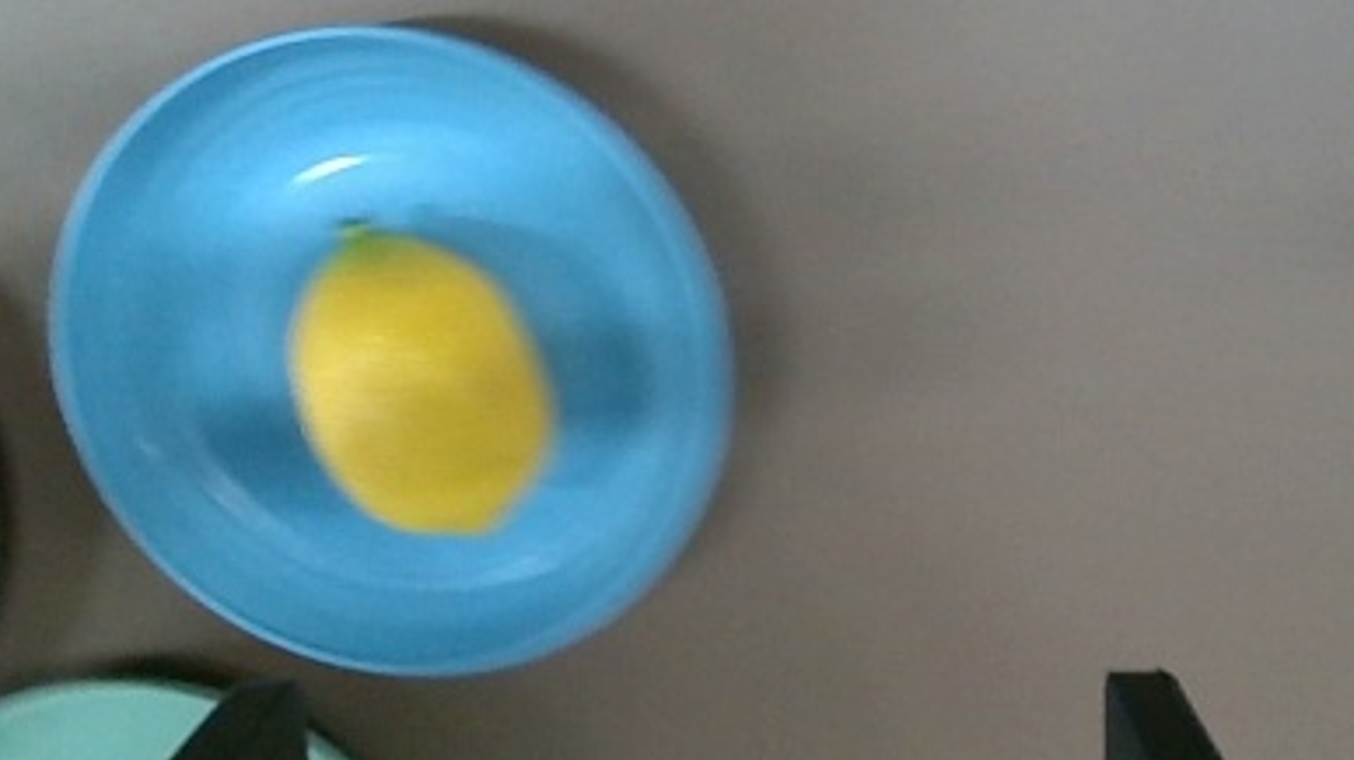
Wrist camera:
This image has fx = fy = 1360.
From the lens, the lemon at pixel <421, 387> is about 35.0cm away.
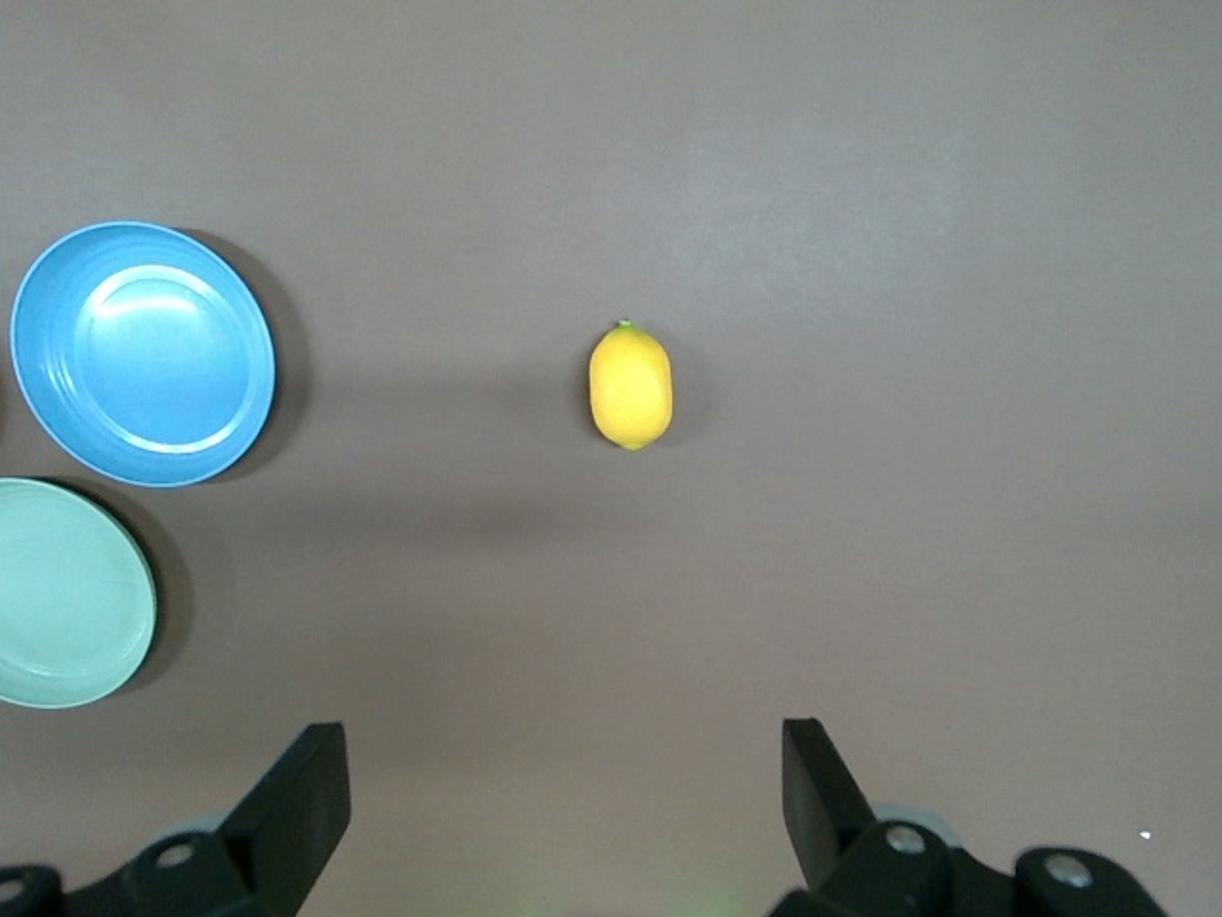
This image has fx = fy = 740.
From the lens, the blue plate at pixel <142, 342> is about 56.6cm away.
